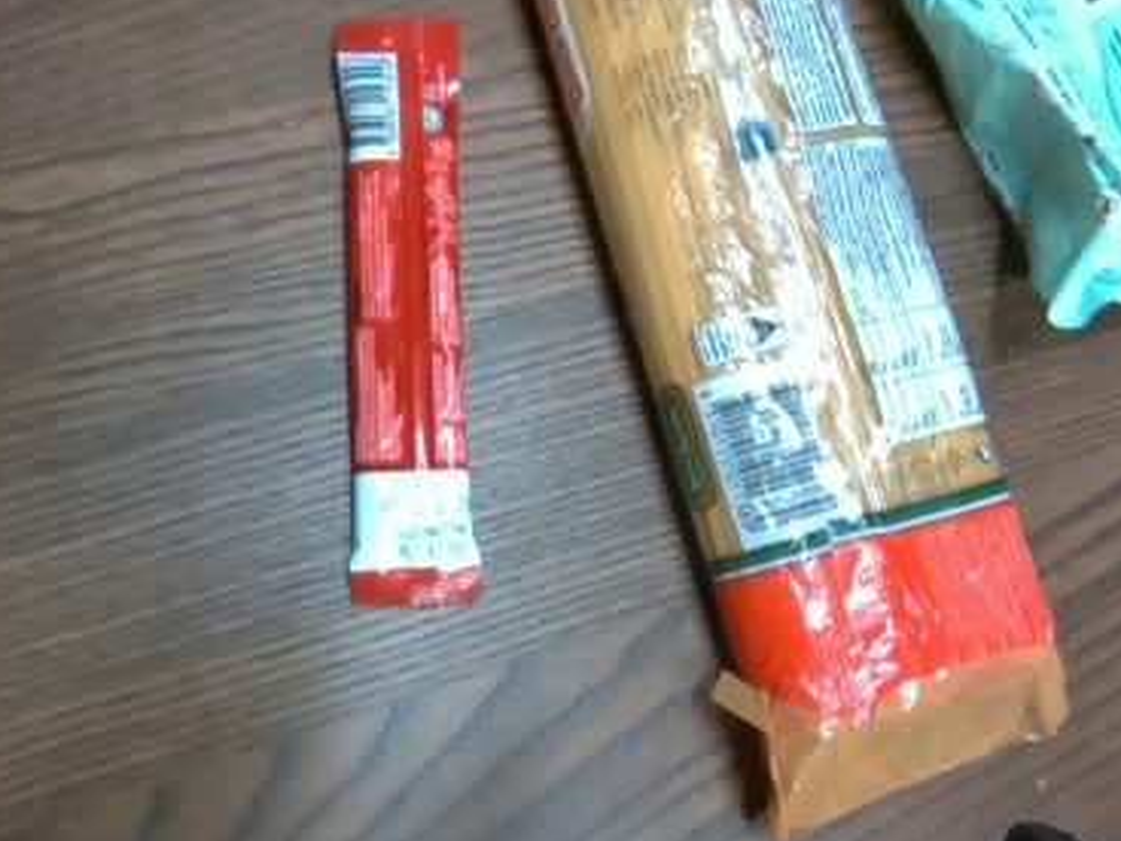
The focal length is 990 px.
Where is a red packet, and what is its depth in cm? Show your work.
Pixel: (418, 559)
Opposite edges: (353, 314), (462, 311)
Size in pixels = √((462 - 353)² + (314 - 311)²) = 109 px
Physical size ≈ 2.8 cm
Distance = focal length × physical size / size in pixels = 990 × 2.8 / 109 = 25.4 cm
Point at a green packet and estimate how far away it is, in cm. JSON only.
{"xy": [1095, 138], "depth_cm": 26.5}
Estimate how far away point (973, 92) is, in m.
0.282
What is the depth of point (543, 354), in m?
0.268
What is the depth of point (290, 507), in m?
0.253
